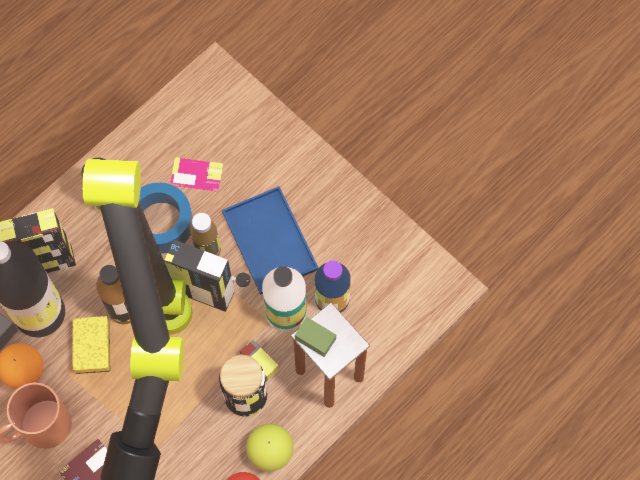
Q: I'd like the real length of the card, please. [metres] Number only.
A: 0.08
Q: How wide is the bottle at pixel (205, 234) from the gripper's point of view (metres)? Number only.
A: 0.04
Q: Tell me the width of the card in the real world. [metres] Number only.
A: 0.05
